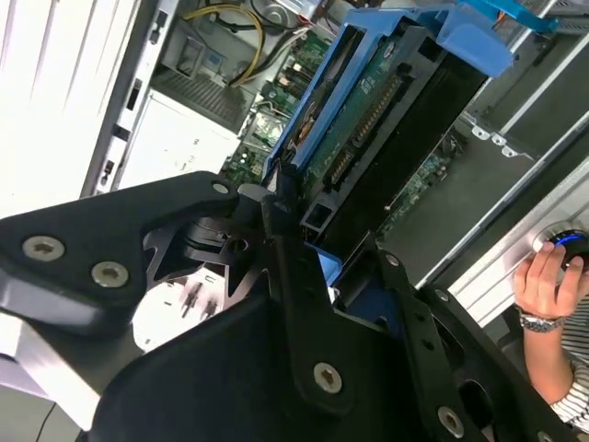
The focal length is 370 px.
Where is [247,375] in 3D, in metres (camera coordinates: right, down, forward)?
(-0.008, 0.028, 0.065)

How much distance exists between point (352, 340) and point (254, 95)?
402 millimetres

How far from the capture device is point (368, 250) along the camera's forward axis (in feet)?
0.413

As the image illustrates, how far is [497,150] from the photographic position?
1.267 feet

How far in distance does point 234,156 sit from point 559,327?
0.592m

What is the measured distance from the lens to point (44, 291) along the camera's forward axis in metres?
0.060

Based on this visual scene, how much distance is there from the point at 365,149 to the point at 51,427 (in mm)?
1523

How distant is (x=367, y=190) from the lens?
120mm

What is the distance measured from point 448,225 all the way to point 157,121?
1.023 ft

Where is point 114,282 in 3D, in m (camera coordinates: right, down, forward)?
(-0.032, 0.011, 0.066)

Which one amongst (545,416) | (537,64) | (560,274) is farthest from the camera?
(560,274)

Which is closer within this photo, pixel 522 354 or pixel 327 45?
pixel 327 45

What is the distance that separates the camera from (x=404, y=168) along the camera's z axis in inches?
4.58

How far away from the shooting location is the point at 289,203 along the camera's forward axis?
12.2 cm

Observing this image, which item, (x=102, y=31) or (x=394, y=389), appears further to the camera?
(x=102, y=31)

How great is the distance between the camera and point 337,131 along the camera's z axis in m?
0.130

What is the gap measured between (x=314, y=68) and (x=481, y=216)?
24.0cm

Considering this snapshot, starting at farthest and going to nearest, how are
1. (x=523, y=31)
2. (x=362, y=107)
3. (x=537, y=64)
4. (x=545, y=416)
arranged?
(x=537, y=64) → (x=523, y=31) → (x=362, y=107) → (x=545, y=416)

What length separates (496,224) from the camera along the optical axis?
1.096ft

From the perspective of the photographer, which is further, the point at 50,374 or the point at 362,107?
the point at 362,107

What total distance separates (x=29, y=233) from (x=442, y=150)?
1.524ft

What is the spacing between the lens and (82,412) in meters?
0.061

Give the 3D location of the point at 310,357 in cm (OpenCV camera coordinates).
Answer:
(0.3, 2.5, 6.6)
